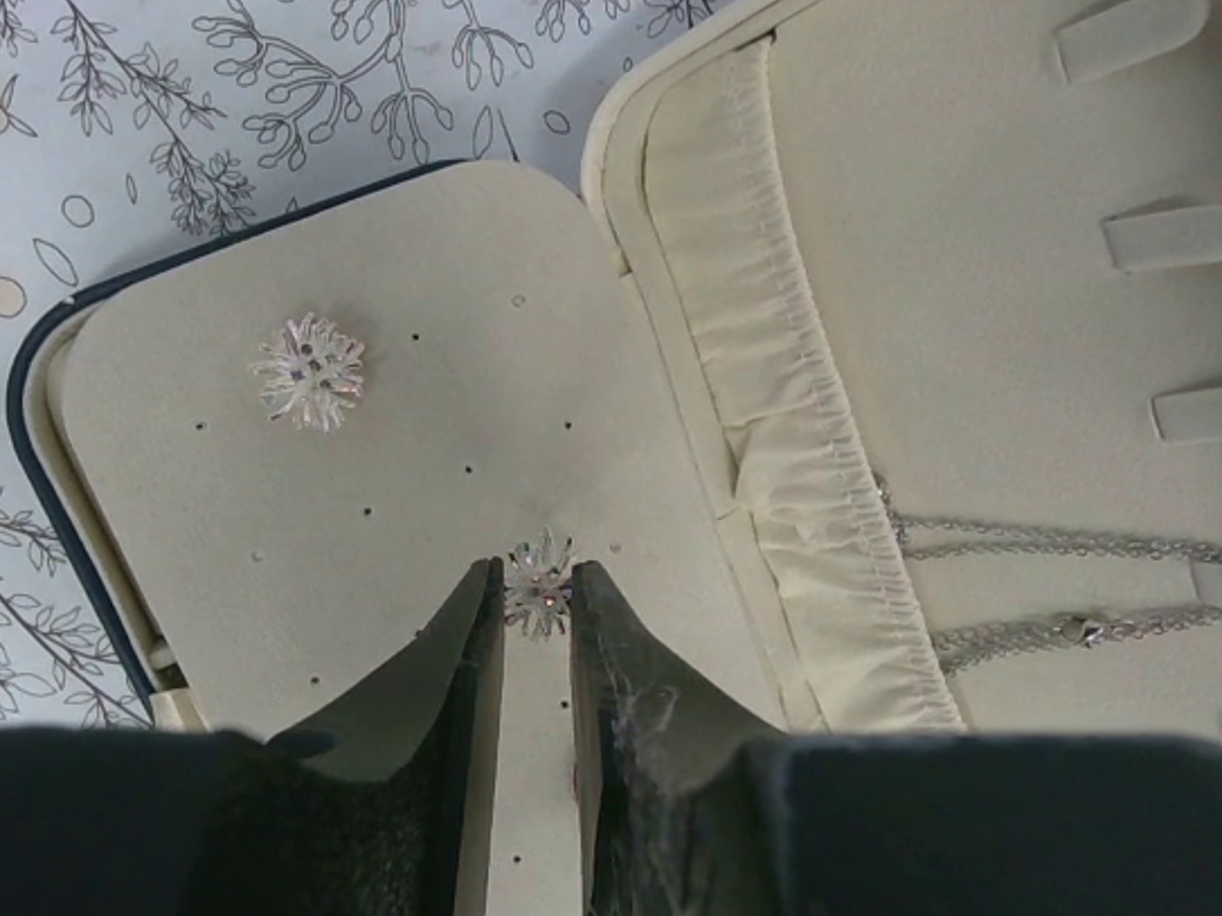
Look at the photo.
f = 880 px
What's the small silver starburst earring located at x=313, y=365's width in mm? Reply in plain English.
A grasp on the small silver starburst earring located at x=313, y=365 requires a jaw opening of about 18 mm.

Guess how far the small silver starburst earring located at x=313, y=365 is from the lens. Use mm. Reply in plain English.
The small silver starburst earring located at x=313, y=365 is at a depth of 155 mm.

